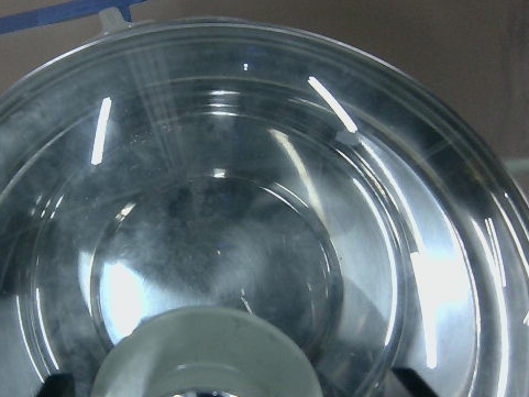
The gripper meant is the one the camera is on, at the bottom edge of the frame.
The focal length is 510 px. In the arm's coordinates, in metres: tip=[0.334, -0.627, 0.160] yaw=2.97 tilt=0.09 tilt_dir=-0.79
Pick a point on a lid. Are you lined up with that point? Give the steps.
Lid: pixel (257, 169)
Where the gripper would land: (226, 382)
Offset right in the image: about 0.017 m
Offset up in the image: about 0.067 m
Image right, in the arm's axes = (cos(yaw), sin(yaw)) = (cos(2.97), sin(2.97)) = (-0.985, 0.171)
Image up, in the arm's axes = (-sin(yaw), cos(yaw)) = (-0.171, -0.985)
Move = offset right * image right + offset up * image up = 0.017 * (-0.985, 0.171) + 0.067 * (-0.171, -0.985) = (-0.028, -0.063) m
Target = tip + move = (0.334, -0.627) + (-0.028, -0.063) = (0.306, -0.690) m
Distance to move = sqrt((-0.028)^2 + (-0.063)^2) = 0.069 m
Lined up (within 0.02 m)? 0.069 >= 0.02, so no
